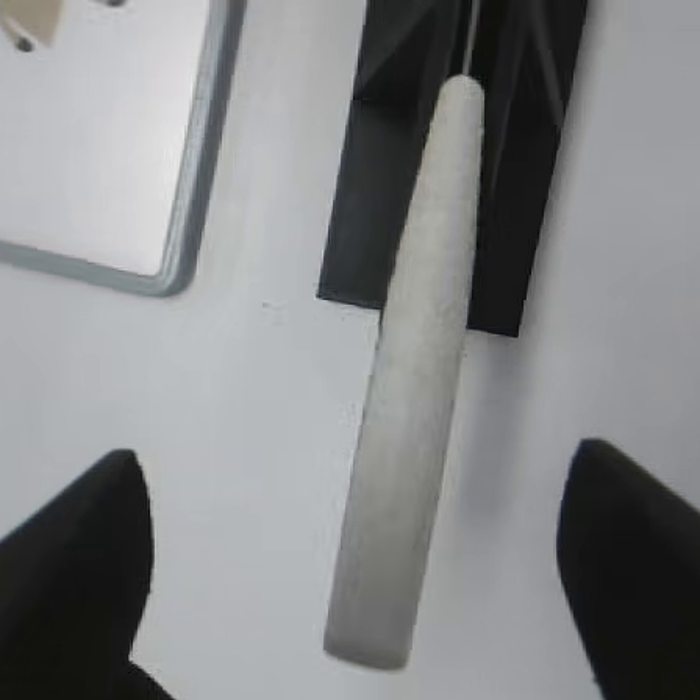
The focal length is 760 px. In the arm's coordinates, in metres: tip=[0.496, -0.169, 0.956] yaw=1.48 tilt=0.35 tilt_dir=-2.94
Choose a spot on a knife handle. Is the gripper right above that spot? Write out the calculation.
Knife handle: at (416, 377)
Spot straight below the gripper: (373, 451)
Gap right in the picture ≈ 0.009 m
Gap up in the picture ≈ 0.015 m
Picture right, in the arm's axes = (cos(yaw), sin(yaw)) = (cos(1.48), sin(1.48)) = (0.091, 0.996)
Picture up, in the arm's axes = (-sin(yaw), cos(yaw)) = (-0.996, 0.091)
Move = gap right × picture right + gap up × picture up = 0.009 × (0.091, 0.996) + 0.015 × (-0.996, 0.091) = (-0.014, 0.010) m
Goal = tip + move = (0.496, -0.169) + (-0.014, 0.010) = (0.482, -0.159) m
Length of the move = √((-0.014)² + 0.010²) = 0.017 m
Lined up (within 0.02 m)? 0.017 < 0.02, so yes
